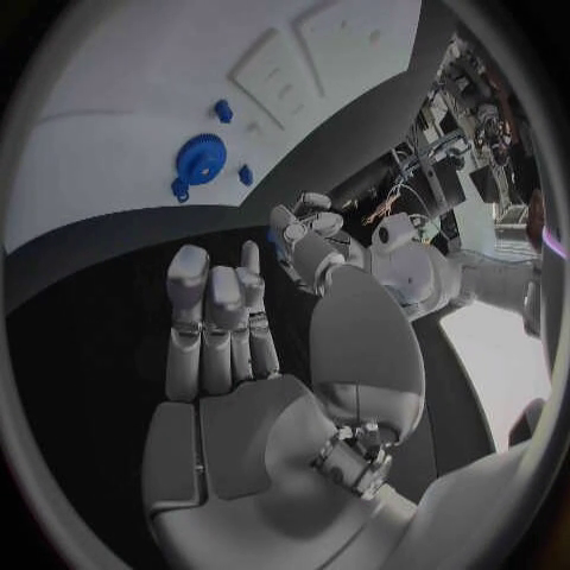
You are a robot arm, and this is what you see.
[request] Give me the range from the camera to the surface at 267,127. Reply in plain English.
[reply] 17.2 centimetres, roughly.
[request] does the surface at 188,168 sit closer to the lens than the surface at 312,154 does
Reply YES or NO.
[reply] YES.
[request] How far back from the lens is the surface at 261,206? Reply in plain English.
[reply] 42.3 centimetres or so.
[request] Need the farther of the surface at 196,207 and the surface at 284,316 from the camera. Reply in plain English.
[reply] I think the surface at 284,316.
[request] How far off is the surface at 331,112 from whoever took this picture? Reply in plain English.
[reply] I'd say 18.8 centimetres.
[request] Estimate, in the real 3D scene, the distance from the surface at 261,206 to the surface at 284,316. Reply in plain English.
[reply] Roughly 78.8 centimetres.
